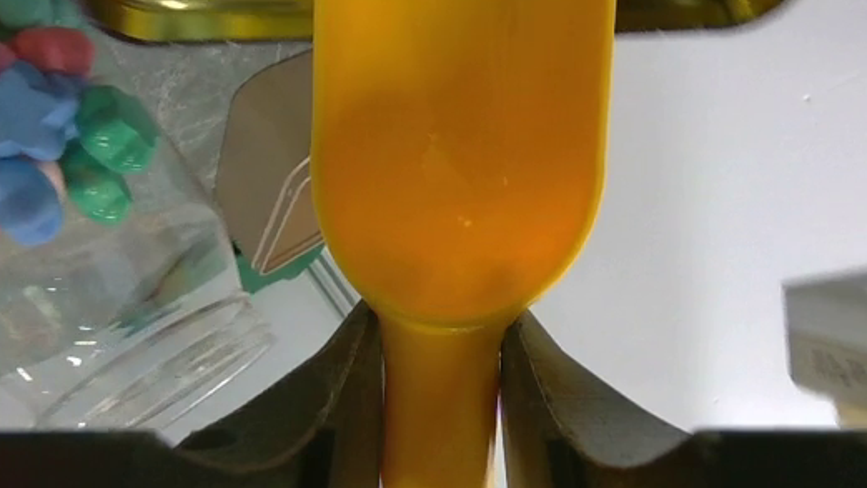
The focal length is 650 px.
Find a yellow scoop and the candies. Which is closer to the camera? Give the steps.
Yellow scoop: pixel (463, 52), depth ≈ 10.6 cm
Candies: pixel (5, 120), depth ≈ 14.8 cm
Depths: 10.6 < 14.8
Closer: yellow scoop
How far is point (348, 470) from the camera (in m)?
0.072
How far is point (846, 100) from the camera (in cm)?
50.0
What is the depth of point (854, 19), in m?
0.479
